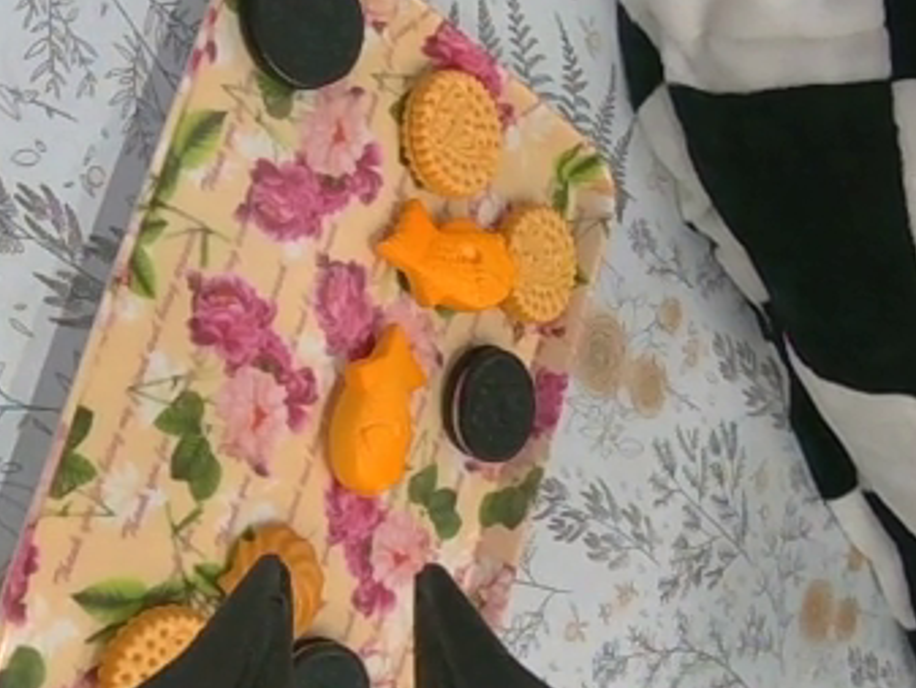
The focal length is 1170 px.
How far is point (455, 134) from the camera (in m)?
0.445
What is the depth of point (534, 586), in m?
0.518
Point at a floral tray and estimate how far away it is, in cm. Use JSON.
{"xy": [259, 297], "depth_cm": 40.3}
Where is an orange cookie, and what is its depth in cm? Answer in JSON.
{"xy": [449, 126], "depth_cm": 44.4}
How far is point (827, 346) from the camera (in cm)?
54.0
